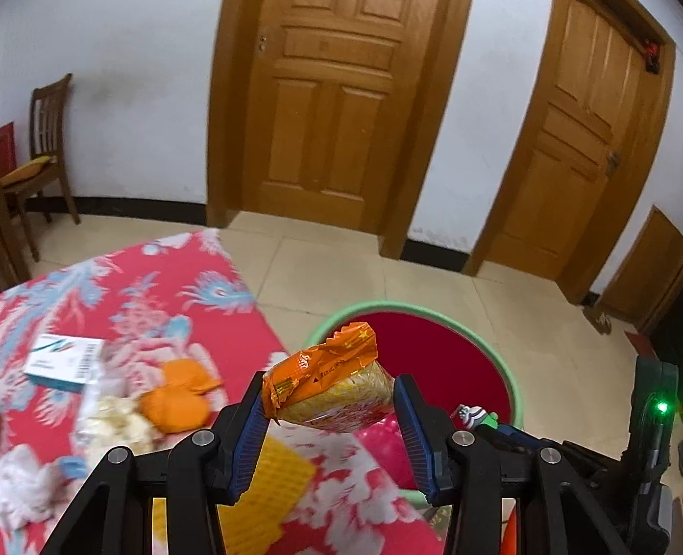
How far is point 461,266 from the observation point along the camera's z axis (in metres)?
1.489

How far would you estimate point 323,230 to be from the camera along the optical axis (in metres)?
1.588

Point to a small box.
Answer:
(64, 361)

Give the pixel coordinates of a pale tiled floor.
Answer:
(344, 270)

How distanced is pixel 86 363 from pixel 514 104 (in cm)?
149.5

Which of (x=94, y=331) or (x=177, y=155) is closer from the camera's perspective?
(x=94, y=331)

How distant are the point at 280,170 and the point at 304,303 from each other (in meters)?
0.754

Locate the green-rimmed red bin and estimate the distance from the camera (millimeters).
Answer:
(440, 362), 396 millimeters

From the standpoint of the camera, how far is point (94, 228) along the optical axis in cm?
127.9

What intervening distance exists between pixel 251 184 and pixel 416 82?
0.987 metres

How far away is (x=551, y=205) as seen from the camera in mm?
1414

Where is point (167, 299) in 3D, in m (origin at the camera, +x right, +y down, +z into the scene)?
(-0.186, 0.021, 0.286)

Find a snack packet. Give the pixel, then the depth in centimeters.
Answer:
[329, 388], 9.5 centimeters

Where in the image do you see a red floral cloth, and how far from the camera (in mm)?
(158, 290), 294 mm

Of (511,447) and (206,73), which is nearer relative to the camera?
(511,447)

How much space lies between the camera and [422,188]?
1.260 meters

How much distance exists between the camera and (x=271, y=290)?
3.812 feet

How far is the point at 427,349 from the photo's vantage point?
1.303 ft

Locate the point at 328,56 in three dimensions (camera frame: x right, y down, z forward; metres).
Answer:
(-0.056, -1.019, 1.119)

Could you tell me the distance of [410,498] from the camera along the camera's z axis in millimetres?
194

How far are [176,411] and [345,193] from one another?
1.464m

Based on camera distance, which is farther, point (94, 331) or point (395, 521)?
point (94, 331)
